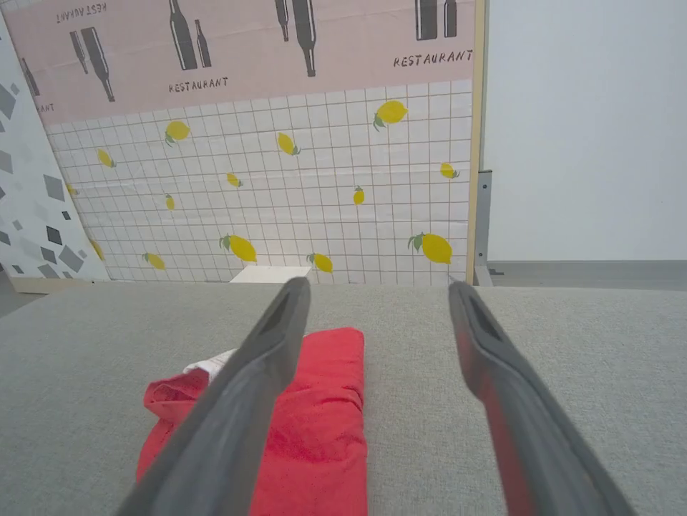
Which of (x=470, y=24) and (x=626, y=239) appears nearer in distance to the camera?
(x=470, y=24)

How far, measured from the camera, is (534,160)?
918mm

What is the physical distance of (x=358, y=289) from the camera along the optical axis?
480 mm

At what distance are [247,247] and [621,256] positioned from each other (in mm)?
1101

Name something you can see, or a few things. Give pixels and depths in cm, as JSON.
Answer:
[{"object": "garment", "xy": [325, 416], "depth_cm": 23.8}]

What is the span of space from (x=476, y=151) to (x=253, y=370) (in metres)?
0.854

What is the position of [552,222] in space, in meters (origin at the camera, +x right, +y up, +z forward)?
(0.602, 0.102, 0.977)

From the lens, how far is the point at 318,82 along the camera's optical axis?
2.763 ft

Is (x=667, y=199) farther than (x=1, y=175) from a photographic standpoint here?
No

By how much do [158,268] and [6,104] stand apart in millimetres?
650

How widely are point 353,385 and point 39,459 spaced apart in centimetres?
26.4

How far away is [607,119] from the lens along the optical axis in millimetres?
831

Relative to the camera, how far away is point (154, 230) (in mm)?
1163

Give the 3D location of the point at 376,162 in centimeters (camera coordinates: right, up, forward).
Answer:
(8.4, 24.0, 88.5)

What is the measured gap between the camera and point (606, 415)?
9.94 inches

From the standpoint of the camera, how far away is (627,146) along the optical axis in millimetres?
844

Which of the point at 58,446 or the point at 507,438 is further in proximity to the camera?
the point at 58,446

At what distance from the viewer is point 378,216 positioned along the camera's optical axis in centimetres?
94.3
